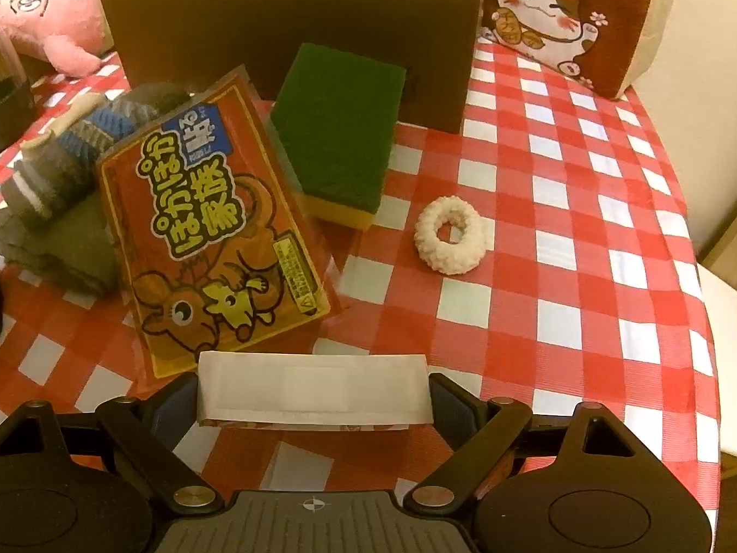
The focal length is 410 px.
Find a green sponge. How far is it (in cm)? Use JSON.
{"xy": [342, 128], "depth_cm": 21.3}
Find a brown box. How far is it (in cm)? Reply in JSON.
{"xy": [292, 30], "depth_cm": 26.6}
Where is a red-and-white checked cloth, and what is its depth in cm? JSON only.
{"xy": [558, 243], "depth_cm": 22.2}
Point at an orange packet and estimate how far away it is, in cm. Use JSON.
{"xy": [216, 220], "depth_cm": 19.8}
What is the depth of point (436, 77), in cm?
25.5
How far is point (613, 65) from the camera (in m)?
0.286
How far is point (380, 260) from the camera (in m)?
0.224
